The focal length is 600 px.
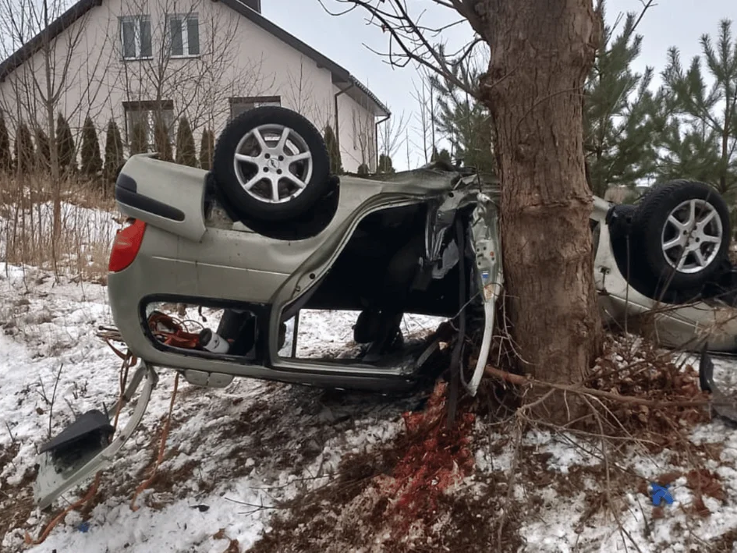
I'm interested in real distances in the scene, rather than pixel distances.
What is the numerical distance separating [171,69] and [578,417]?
11.7m

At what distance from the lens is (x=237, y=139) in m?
3.00

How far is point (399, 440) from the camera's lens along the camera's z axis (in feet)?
10.8

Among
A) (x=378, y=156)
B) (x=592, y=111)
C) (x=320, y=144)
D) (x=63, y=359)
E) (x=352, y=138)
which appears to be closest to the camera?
(x=320, y=144)

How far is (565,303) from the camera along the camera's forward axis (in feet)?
9.98

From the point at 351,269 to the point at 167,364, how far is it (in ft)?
5.27

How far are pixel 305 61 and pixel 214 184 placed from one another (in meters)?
16.8

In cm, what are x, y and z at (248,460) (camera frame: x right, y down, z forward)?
(-68, 104, 339)

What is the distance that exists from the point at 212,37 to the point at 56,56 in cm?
316

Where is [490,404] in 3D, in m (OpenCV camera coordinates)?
(0.64, 0.68, 3.16)

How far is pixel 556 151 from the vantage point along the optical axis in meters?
2.98

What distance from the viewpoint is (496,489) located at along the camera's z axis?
108 inches

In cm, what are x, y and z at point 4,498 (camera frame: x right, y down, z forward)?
(-208, 127, 348)

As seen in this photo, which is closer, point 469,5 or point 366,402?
point 469,5

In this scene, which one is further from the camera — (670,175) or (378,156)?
(378,156)

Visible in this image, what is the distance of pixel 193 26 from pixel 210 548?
49.5 ft

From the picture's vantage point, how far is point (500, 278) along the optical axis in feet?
10.3

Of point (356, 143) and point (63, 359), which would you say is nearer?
point (63, 359)

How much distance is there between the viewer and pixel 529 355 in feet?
10.2

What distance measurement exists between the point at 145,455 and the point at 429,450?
1.77 m

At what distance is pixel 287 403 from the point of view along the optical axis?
13.3 ft

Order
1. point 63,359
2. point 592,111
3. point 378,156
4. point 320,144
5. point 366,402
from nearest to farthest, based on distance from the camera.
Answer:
point 320,144 → point 366,402 → point 63,359 → point 592,111 → point 378,156

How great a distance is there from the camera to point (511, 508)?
263 cm
